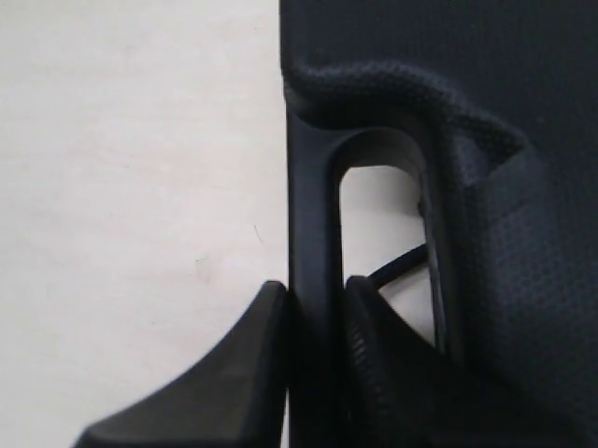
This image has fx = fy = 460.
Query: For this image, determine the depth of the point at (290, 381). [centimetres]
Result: It's 10.6 cm away.
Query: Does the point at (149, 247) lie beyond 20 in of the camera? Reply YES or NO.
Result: NO
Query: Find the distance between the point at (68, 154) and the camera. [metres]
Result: I'd say 0.324 m.
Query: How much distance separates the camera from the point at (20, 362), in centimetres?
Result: I'd say 28.7 cm.
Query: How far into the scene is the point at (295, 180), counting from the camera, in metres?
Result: 0.121 m from the camera.
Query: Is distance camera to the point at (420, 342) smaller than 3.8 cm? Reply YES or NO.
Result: NO
